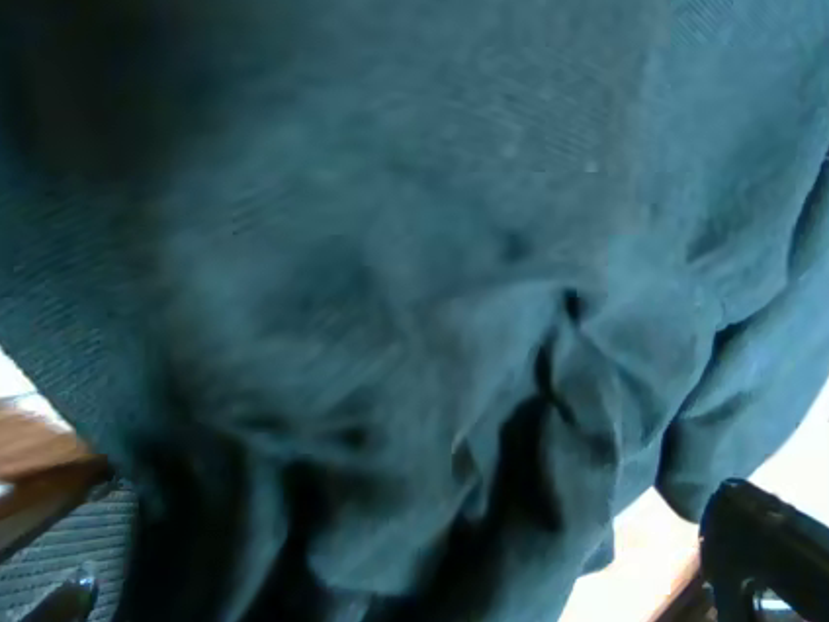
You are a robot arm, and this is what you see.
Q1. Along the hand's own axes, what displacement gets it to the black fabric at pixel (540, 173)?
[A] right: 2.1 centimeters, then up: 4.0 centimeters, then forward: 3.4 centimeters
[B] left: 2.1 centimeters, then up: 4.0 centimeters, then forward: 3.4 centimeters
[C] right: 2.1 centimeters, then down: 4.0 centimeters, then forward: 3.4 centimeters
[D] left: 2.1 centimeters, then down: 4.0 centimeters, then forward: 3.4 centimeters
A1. A

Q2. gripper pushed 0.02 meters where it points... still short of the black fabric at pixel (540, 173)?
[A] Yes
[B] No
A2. A

